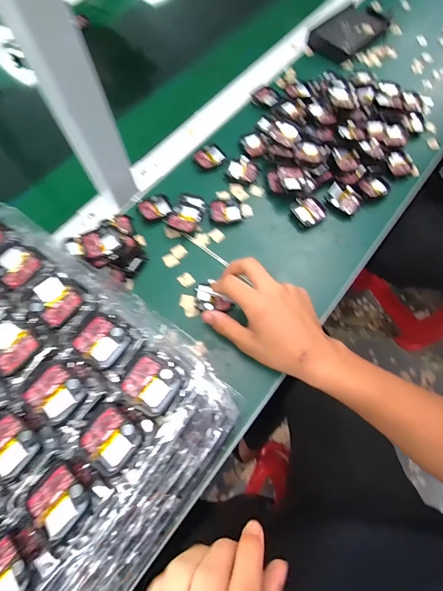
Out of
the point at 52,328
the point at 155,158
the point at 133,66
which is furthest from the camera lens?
the point at 133,66

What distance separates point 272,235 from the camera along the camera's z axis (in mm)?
420

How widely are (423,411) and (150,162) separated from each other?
1.516 ft

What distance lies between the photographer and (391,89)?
481 millimetres

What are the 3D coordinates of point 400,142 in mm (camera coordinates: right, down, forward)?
(263, -225, 446)

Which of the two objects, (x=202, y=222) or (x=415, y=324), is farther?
(x=415, y=324)

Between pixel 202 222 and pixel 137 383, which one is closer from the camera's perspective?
pixel 137 383

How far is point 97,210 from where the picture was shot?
0.43 metres

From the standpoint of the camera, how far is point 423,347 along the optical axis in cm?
112.2

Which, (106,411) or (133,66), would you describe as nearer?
(106,411)

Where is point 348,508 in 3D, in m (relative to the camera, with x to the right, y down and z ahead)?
(0.184, 0.308, 0.456)

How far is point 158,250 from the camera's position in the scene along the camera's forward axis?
15.93 inches

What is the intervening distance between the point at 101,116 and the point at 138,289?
0.627 ft

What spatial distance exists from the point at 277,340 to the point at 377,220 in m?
0.24

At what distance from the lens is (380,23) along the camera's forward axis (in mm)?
548

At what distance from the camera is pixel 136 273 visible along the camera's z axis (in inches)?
15.31

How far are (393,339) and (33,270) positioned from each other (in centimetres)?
116.9

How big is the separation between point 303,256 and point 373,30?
18.36 inches

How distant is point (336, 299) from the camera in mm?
382

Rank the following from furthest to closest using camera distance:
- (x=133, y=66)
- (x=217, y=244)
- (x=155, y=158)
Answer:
(x=133, y=66) → (x=155, y=158) → (x=217, y=244)

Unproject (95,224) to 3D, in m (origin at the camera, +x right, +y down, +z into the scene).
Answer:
(-0.167, -0.095, 0.411)

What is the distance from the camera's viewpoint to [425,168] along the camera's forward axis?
45.7cm

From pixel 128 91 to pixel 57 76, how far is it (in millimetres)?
965
